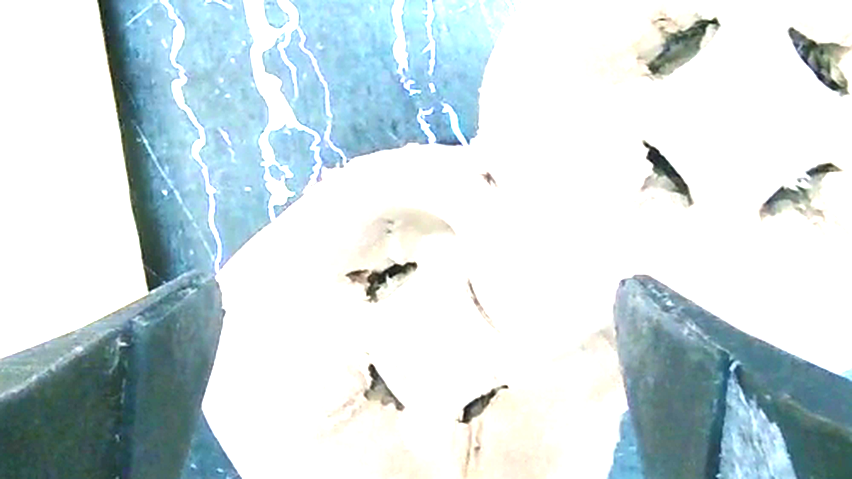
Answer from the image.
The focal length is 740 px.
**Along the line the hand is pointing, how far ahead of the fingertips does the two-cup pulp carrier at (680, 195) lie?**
4.8 cm more.

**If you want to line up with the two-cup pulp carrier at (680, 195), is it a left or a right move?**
For the two-cup pulp carrier at (680, 195), it's right.

